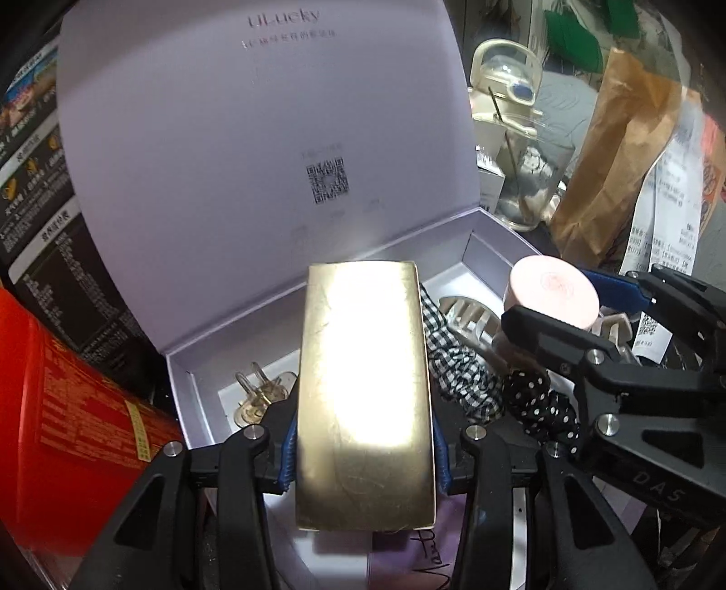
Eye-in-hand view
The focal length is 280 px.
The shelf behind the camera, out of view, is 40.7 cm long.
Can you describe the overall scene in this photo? A black gripper holds a shiny gold object above an open pale lavender box that contains hair accessories and other small items. Around the box is a cluttered area with a red container on the left, and a brown paper bag and a clear cup on the right.
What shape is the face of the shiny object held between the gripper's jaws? Its face is a tall rectangle.
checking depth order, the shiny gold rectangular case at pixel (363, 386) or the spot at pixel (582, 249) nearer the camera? Measured from the camera, the closer of the shiny gold rectangular case at pixel (363, 386) and the spot at pixel (582, 249) is the shiny gold rectangular case at pixel (363, 386).
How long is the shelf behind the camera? The shelf behind the camera is 40.7 cm long.
